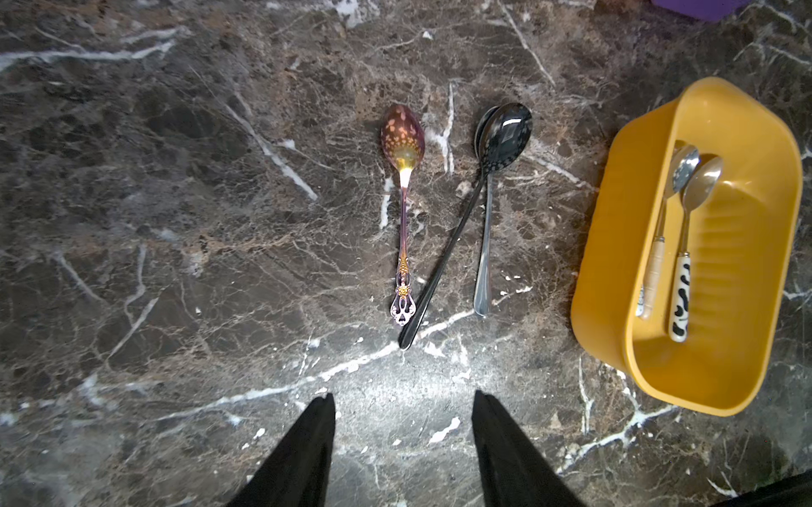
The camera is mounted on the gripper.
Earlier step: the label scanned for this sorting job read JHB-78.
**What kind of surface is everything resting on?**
A dark, white-veined marble-look surface

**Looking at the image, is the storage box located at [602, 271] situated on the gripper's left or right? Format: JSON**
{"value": "right"}

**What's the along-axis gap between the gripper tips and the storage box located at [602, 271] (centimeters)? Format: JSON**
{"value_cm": 14.2}

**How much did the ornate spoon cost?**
Can't tell its price from the photo

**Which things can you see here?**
Several spoons, a yellow bin, a purple object at the edge, and gripper fingers

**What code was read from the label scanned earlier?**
The scanned label read JHB-78.

